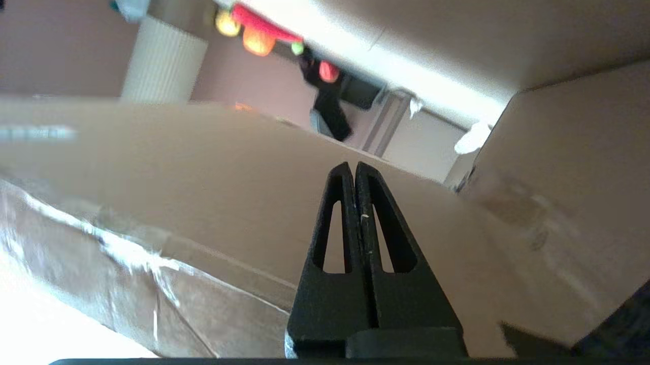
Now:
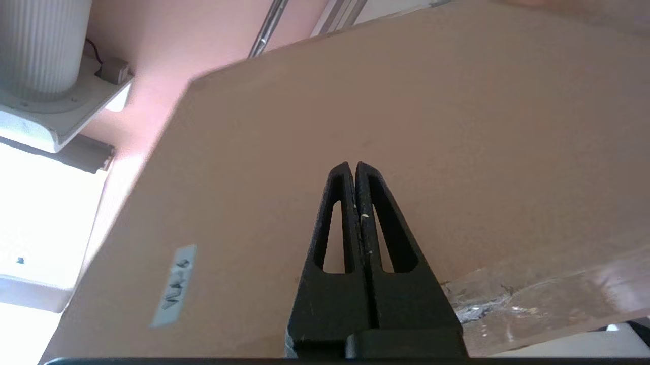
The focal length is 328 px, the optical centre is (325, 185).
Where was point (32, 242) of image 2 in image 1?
out of view
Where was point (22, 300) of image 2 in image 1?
out of view
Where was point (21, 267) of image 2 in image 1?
out of view
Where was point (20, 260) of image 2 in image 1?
out of view
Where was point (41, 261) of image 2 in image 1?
out of view
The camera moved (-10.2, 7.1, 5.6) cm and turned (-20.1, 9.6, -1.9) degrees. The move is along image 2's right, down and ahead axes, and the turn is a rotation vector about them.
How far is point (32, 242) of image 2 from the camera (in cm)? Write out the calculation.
Same point in image 1: out of view, so can't triangulate
Estimated depth ≈ 144.6 cm
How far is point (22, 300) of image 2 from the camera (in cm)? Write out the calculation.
Same point in image 1: out of view, so can't triangulate
Estimated depth ≈ 146.6 cm
